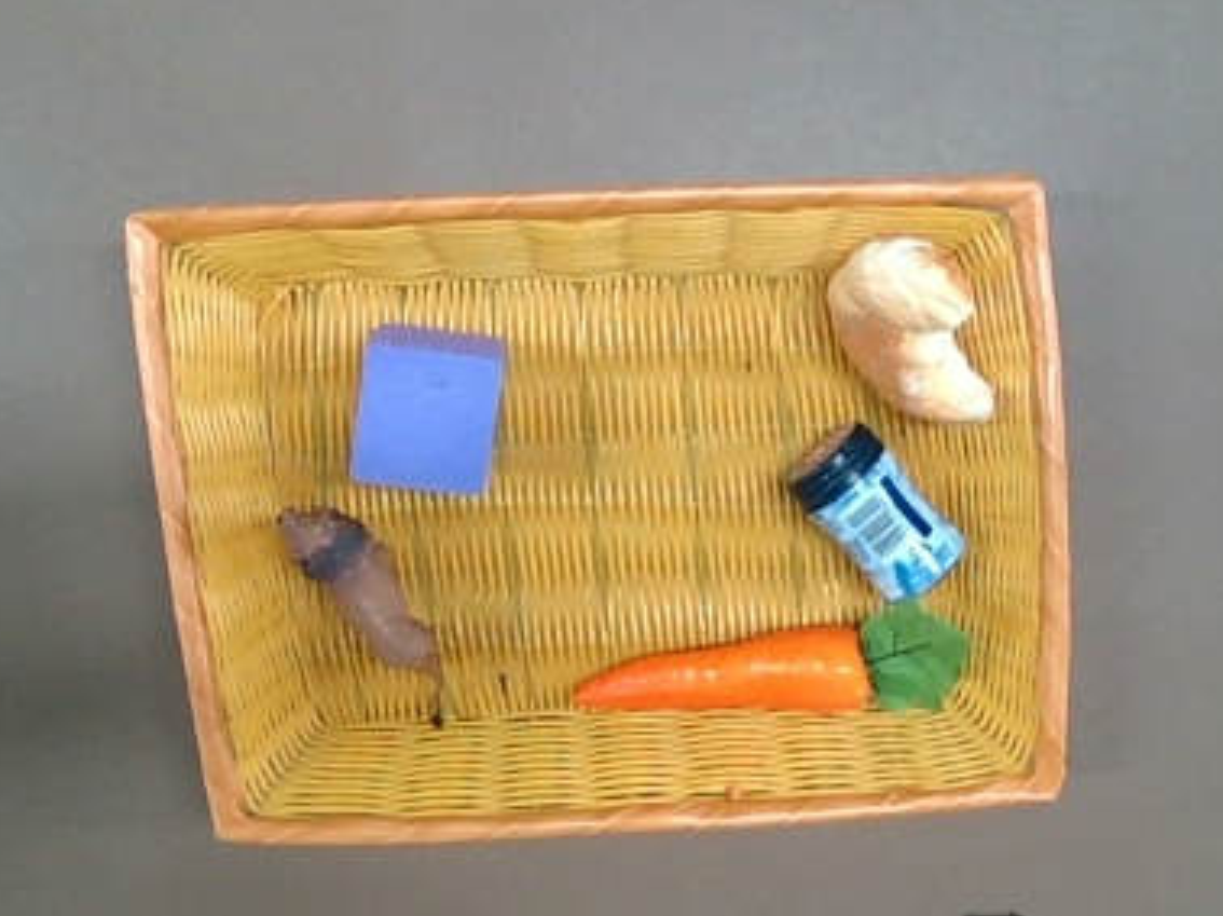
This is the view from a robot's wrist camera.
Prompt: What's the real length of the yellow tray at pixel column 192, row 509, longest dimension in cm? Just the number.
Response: 40

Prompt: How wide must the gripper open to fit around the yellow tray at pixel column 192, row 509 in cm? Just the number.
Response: 28

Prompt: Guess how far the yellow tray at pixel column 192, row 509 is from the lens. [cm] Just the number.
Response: 54

